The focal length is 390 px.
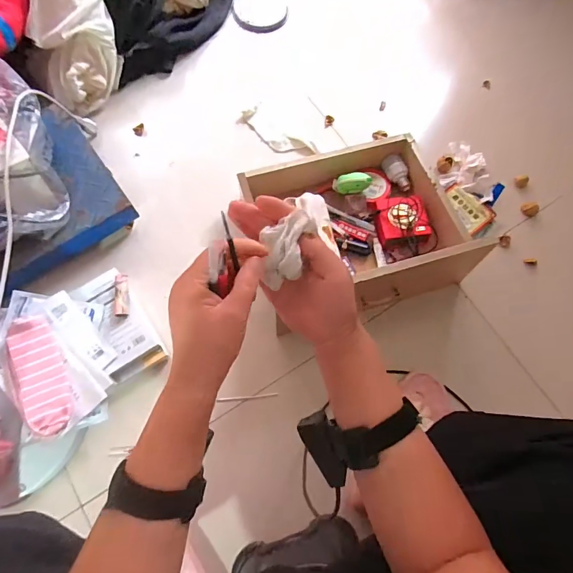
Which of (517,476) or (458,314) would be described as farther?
(458,314)

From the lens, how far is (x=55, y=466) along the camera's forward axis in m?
0.650

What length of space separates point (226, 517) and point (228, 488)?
0.043 metres

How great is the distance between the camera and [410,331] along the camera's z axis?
0.797 meters

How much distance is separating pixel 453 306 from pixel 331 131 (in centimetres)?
46.9

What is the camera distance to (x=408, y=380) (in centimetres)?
70.3

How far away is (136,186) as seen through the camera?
2.747ft

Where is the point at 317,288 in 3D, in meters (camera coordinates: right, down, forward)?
(0.028, 0.001, 0.349)

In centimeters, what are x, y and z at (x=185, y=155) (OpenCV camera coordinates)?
(-22.4, -29.2, 87.8)

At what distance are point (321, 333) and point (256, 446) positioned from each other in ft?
1.342

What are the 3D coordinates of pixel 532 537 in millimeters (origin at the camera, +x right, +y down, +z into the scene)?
(235, 240, 378)

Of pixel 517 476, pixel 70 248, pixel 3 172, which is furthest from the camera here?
pixel 70 248

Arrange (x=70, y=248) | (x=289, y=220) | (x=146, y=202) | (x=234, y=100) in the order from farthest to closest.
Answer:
(x=234, y=100) → (x=146, y=202) → (x=70, y=248) → (x=289, y=220)

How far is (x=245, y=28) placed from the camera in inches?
38.39

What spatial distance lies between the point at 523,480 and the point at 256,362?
0.451 metres

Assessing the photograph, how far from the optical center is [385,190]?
2.721 ft

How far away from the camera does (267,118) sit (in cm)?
89.2

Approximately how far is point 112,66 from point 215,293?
0.788 metres

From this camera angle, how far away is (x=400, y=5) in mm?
1090

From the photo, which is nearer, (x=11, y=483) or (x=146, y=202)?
(x=11, y=483)

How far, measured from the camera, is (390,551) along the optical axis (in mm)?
346

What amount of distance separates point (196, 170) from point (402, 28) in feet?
2.474
